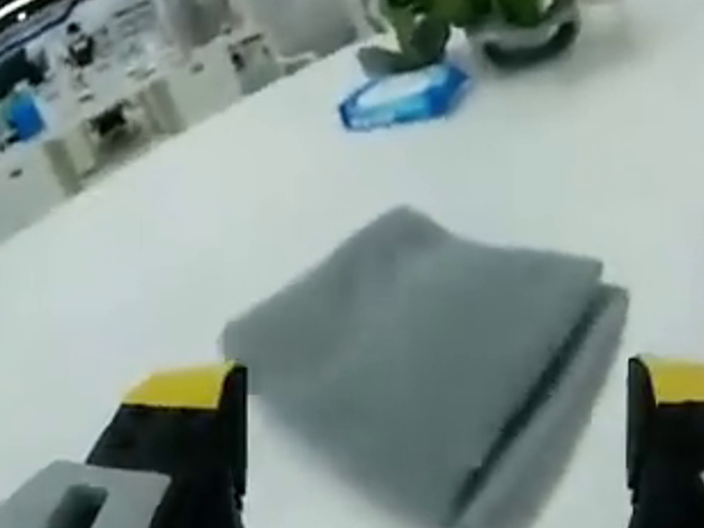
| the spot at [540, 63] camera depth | 64 cm |
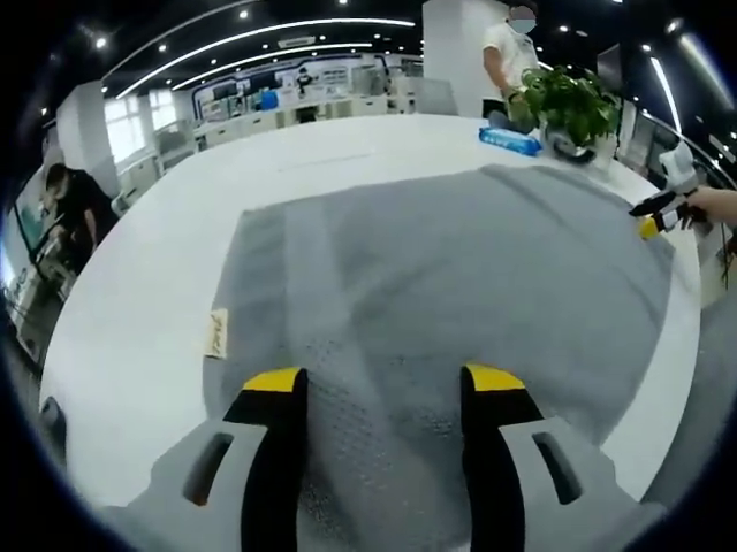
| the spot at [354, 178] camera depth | 32 cm |
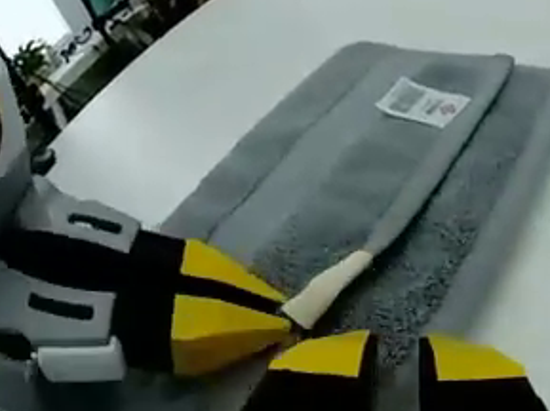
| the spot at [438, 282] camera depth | 14 cm |
